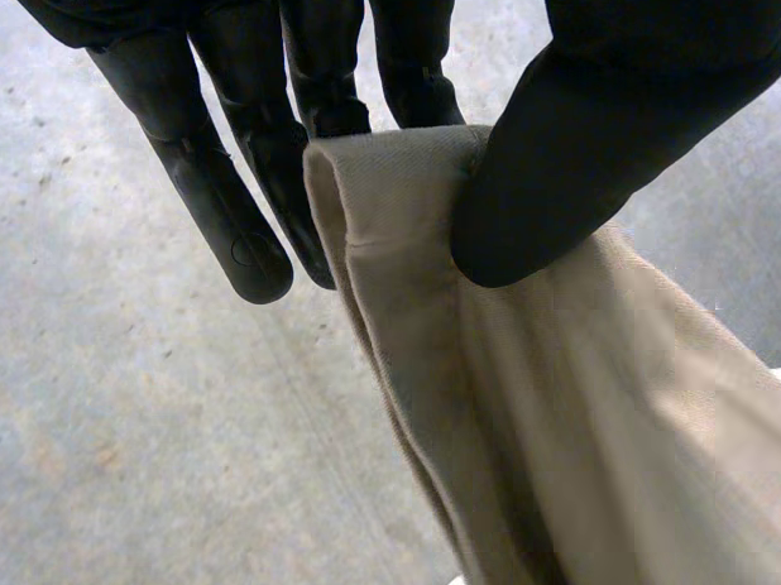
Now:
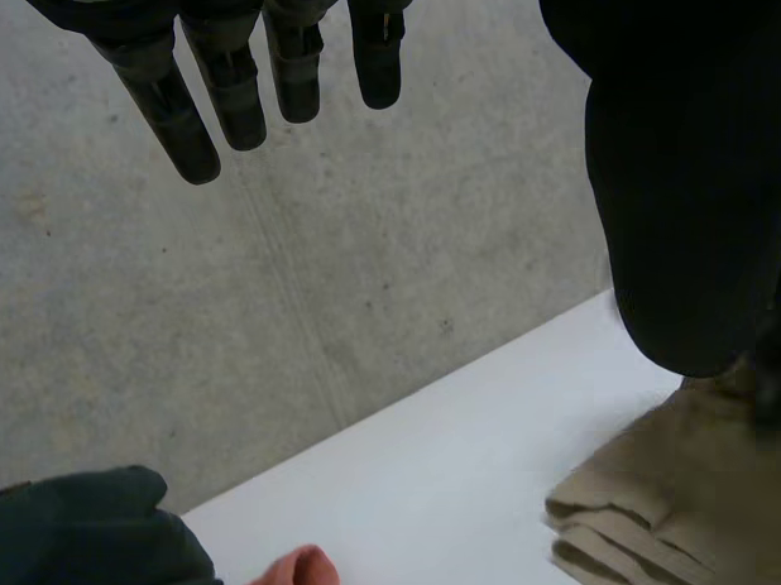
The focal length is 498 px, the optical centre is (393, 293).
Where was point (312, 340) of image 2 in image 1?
[374, 525]
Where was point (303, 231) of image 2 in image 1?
[350, 419]
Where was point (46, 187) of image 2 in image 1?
[116, 434]
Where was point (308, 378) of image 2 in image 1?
[376, 565]
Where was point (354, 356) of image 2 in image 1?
[416, 532]
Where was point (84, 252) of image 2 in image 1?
[154, 488]
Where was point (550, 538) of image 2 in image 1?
out of view
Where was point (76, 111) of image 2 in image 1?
[136, 357]
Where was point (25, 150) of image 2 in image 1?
[96, 404]
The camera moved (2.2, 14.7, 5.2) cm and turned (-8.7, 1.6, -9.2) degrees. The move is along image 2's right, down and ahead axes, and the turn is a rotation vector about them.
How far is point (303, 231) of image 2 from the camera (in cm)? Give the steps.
Same point in image 1: (350, 419)
Lens distortion: small
Corrected for the turn = (350, 419) rotated by (8.7, -1.6, 9.2) degrees = (324, 332)
Parallax in y = 332 - 231 = 101 px
Pixels from centre = 332 - 293 = 39 px
Depth = (focal length × move down - pixels from centre × move ahead) / parallax = (498 × 14.7 - 39 × 5.2) / 101 = (7320.6 - 202.8) / 101 = 7117.8 / 101 = 70.5 cm
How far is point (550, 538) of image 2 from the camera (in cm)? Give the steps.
Same point in image 1: out of view, so can't triangulate
Estimated depth ≈ 33.4 cm
